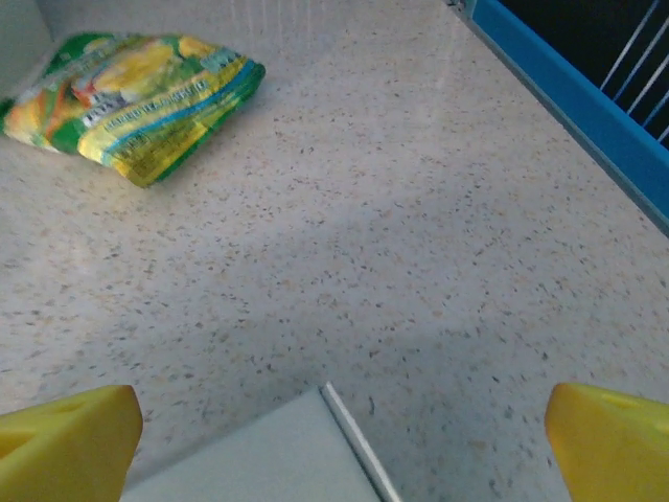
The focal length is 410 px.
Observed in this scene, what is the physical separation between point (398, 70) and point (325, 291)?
0.23m

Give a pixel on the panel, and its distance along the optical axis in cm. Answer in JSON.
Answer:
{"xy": [271, 461], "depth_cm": 15.7}

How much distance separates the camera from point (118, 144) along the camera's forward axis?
8.56 inches

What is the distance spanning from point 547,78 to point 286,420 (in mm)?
421

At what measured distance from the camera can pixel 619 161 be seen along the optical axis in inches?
13.67

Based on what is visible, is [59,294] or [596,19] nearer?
[59,294]

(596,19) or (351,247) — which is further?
(596,19)

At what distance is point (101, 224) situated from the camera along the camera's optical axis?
0.23m

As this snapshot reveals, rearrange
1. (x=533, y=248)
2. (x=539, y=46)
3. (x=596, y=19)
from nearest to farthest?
(x=533, y=248) < (x=596, y=19) < (x=539, y=46)

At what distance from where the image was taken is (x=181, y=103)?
24.0 cm

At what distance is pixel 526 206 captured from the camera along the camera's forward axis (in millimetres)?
251

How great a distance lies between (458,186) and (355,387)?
0.482ft

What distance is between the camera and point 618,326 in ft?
0.66

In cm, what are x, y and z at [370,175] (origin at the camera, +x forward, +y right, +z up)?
(26.1, 2.2, 5.1)

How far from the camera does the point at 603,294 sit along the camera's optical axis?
213 mm

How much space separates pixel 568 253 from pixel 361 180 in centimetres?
12.7

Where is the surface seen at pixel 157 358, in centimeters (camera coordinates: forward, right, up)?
(18.0, -7.9, -4.6)

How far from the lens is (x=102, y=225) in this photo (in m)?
0.23
